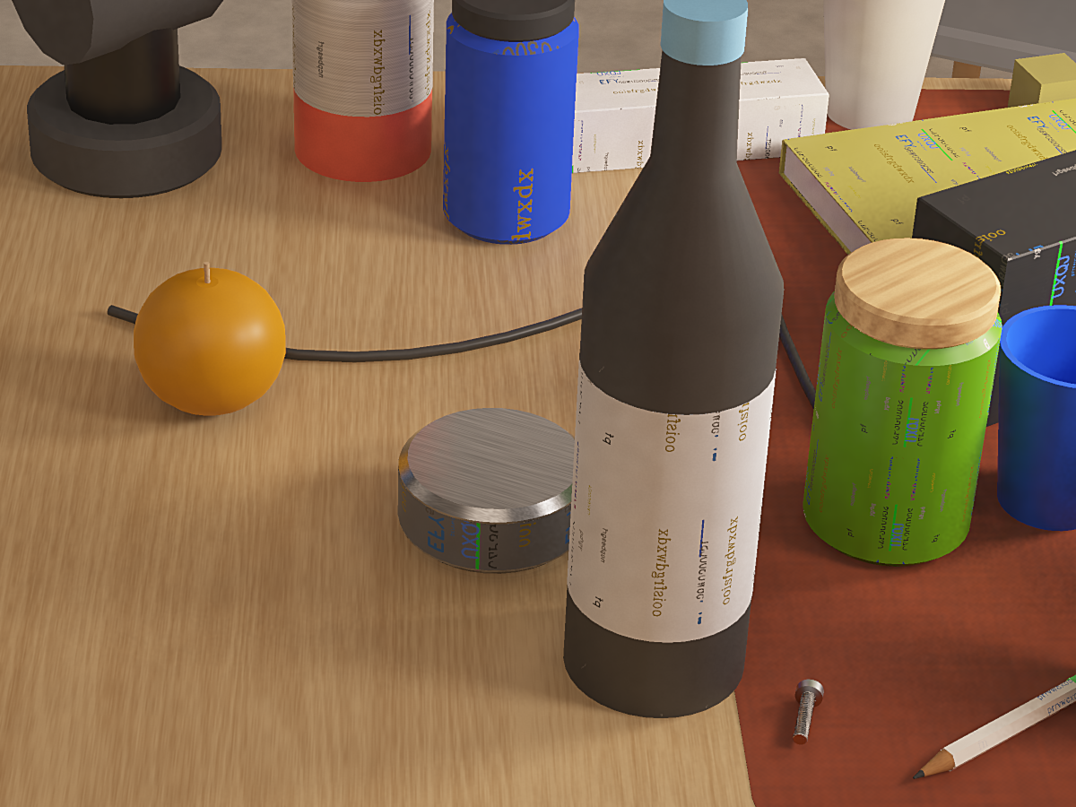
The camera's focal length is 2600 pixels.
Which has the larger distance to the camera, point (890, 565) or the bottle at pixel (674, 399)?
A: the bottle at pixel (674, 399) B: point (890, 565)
B
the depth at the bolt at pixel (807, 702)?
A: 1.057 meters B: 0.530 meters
A
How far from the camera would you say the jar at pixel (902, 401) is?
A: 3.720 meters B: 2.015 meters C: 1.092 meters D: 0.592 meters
C
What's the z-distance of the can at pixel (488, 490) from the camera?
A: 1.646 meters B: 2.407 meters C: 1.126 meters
C
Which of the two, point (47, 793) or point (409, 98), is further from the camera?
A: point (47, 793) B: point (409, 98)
B
